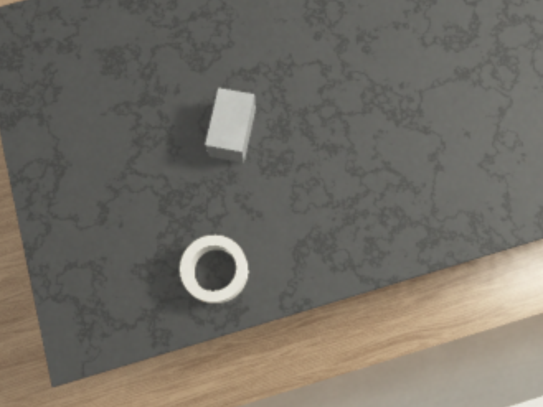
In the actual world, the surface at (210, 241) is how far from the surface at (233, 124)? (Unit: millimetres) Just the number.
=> 203
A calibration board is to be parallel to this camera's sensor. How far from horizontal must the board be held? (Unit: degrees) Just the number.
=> 13
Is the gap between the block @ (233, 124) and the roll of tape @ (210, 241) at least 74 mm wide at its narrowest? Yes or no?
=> yes
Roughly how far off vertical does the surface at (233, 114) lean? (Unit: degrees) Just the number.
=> 90
